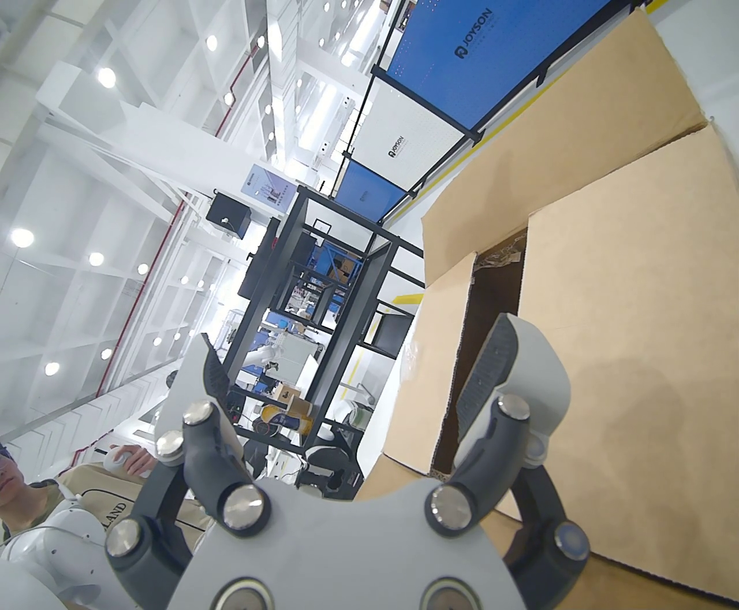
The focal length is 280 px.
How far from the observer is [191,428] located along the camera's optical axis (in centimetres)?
7.6

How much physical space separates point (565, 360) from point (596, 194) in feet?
0.401

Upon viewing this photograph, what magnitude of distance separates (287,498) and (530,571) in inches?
2.36

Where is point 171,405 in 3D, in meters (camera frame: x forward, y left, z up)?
(0.086, 0.058, -0.030)

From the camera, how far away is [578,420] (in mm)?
146

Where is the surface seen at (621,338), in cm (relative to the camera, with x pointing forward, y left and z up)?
(14.4, -14.2, -1.7)

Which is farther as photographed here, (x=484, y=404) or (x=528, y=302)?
(x=528, y=302)

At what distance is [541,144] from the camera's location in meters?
0.235

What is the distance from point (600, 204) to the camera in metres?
0.181

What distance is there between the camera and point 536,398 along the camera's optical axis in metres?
0.079

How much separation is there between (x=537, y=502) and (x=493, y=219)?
0.272 metres

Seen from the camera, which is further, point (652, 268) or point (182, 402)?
point (652, 268)

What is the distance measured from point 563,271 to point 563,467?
12.6cm

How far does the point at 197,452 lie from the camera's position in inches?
2.73

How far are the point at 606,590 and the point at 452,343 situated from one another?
198 millimetres

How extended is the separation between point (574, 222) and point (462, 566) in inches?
9.07

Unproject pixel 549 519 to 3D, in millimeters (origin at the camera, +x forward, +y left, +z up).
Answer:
(72, -51, -57)

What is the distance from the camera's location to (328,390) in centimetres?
94.9

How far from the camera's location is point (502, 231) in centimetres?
27.2

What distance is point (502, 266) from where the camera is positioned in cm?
29.9

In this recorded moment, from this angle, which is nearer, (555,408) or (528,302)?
(555,408)

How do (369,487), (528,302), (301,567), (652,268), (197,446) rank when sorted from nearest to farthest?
1. (301,567)
2. (197,446)
3. (652,268)
4. (528,302)
5. (369,487)

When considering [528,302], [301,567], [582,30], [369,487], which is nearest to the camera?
[301,567]
